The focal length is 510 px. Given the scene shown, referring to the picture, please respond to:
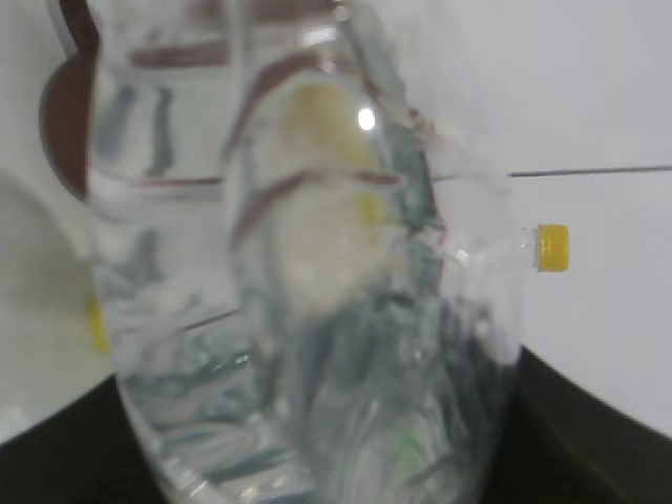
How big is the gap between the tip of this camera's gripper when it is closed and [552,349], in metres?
0.339

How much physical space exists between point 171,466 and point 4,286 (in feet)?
0.712

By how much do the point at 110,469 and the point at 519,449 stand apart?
5.8 centimetres

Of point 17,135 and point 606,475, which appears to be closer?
point 606,475

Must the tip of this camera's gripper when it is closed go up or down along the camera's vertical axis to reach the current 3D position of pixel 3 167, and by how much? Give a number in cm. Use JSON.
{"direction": "up", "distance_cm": 5.8}

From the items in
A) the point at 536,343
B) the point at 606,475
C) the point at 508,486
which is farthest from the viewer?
the point at 536,343

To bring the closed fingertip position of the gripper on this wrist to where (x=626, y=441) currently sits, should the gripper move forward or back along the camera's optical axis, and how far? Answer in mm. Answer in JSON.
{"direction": "back", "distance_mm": 55}

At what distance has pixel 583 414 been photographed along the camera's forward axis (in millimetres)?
74

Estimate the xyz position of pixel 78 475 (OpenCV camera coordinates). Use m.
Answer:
(-0.030, 0.028, 0.061)

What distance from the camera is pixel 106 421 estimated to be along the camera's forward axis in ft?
0.241

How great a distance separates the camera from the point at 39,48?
274 mm

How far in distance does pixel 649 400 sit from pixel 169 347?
426 millimetres

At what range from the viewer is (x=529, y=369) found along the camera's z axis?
0.285ft

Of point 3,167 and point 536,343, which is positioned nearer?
point 3,167

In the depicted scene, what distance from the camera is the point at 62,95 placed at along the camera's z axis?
0.235 meters

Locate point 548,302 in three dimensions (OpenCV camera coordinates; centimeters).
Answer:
(16.8, 5.6, 41.5)

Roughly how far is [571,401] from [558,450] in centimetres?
1.4

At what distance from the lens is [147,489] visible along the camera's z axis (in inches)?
3.12

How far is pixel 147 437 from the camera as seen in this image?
0.261ft

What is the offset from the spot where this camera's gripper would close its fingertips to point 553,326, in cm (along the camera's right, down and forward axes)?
(17.2, 4.8, 28.9)

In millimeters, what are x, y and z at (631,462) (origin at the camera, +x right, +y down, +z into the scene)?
(34, 27, 61)

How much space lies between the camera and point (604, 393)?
0.401 metres

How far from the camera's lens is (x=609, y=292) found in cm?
41.4

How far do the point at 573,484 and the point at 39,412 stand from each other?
28.7 centimetres

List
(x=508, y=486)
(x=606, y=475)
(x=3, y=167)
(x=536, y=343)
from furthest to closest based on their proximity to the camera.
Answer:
(x=536, y=343) → (x=3, y=167) → (x=508, y=486) → (x=606, y=475)

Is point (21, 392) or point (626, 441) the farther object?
point (21, 392)
